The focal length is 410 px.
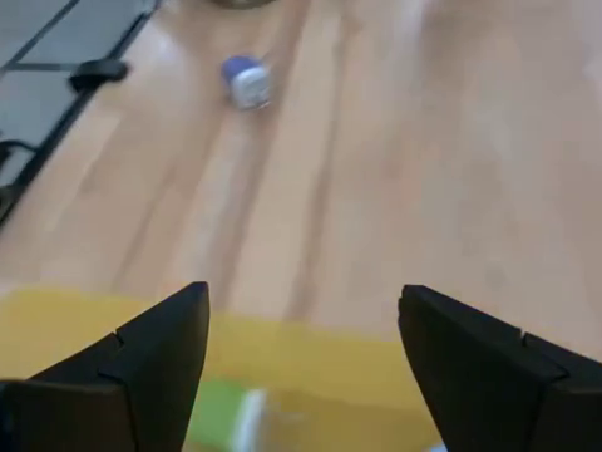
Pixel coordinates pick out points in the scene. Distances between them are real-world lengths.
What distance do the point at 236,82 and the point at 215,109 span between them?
28 millimetres

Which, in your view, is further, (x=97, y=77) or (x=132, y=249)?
(x=97, y=77)

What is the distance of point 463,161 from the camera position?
0.894ft

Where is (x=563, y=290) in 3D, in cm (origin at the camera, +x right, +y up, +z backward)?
(13.2, -3.3, -21.6)

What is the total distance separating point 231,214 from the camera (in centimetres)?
26.0

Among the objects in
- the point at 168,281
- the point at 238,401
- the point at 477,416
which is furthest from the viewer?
the point at 168,281

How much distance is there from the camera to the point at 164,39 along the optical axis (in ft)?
1.285

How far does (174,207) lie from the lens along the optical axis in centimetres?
26.6

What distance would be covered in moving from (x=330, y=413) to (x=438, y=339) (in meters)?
0.118

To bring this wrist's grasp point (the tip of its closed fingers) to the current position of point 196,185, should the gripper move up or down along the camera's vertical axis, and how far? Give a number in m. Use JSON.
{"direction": "up", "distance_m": 0.047}

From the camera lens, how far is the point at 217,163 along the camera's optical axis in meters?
0.286

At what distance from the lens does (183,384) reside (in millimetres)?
82

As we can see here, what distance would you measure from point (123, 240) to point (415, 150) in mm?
202

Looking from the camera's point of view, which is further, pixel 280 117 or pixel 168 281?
pixel 280 117

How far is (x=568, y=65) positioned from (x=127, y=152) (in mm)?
337

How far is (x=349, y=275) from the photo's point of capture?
0.750 feet

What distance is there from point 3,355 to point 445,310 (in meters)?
0.186

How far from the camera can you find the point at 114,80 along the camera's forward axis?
1.172ft

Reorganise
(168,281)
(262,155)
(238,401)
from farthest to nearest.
(262,155) → (168,281) → (238,401)

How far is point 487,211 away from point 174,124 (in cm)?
23.1

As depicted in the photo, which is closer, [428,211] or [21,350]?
[21,350]

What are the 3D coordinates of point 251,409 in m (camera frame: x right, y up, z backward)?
(-0.020, -0.073, -0.160)

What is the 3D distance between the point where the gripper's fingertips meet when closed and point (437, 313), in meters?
0.035

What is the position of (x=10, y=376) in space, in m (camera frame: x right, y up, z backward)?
(-0.131, -0.068, -0.170)

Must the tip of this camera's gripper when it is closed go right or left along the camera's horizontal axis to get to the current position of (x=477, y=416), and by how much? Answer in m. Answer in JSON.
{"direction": "right", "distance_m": 0.031}

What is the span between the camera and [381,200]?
258mm

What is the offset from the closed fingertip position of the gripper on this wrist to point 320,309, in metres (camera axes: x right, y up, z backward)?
(0.009, -0.025, -0.108)
